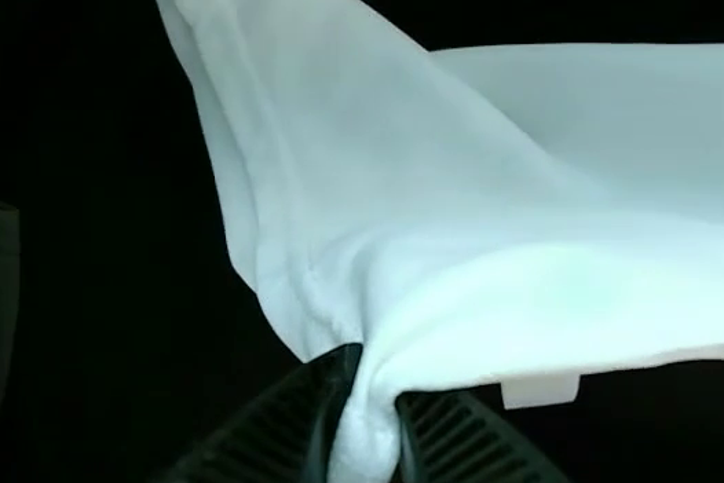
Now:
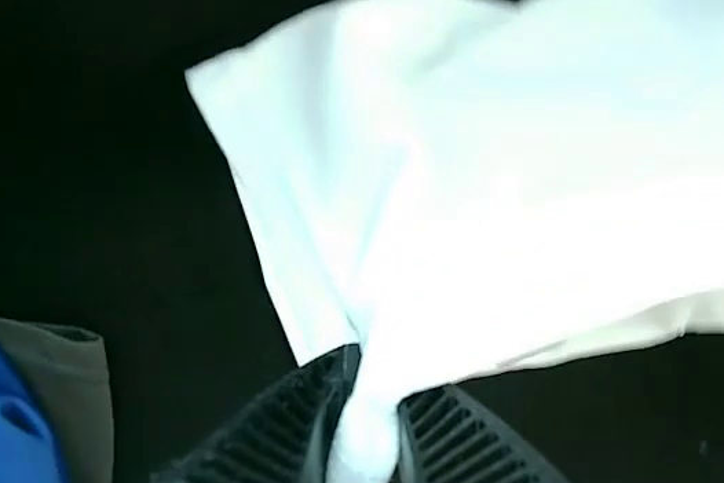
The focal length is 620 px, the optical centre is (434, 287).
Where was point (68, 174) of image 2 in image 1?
[38, 104]
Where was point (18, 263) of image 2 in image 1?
out of view
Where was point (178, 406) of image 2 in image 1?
[91, 324]
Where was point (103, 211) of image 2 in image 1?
[62, 140]
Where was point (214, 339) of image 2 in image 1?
[136, 268]
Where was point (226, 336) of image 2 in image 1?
[148, 267]
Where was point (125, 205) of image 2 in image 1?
[82, 139]
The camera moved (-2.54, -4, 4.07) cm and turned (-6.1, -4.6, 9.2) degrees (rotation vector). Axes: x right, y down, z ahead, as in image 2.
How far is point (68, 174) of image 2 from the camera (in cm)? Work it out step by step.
In image 1: (38, 104)
Lens distortion: small
Corrected for the turn = (38, 104) rotated by (6.1, 4.6, -9.2) degrees = (65, 103)
Shift in y = 103 - 174 = -71 px
Pixels from centre = 103 - 287 = -184 px
Depth = (focal length · move down - pixels from centre · move ahead) / shift = (620 · (-4) - (-184) · 4.07) / (-71) = (-2480 - (-748.88)) / (-71) = -1731.12 / (-71) = 24.4 cm
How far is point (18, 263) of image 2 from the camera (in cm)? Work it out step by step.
In image 1: out of view, so can't triangulate
Depth ≈ 24.7 cm
